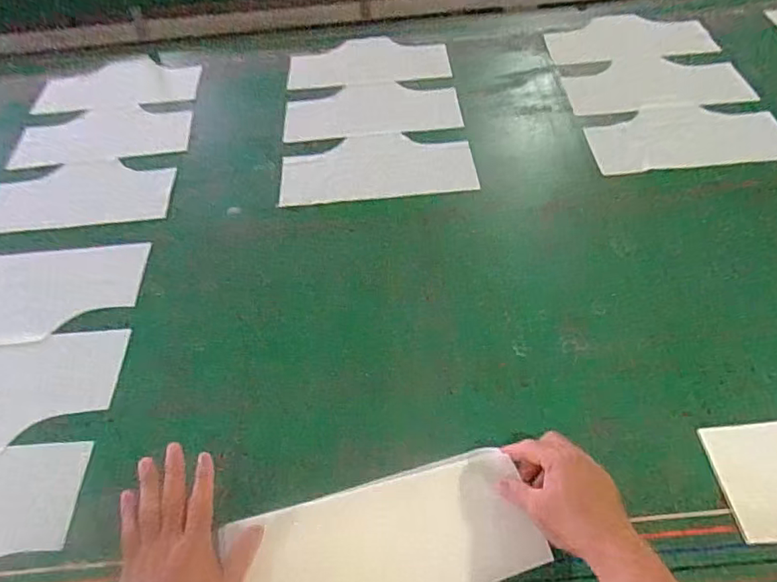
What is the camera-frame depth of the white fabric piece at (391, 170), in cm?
91.9
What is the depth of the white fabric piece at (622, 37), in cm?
112.6
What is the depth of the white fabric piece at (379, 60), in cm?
114.6
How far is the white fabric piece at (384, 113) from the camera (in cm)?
102.4
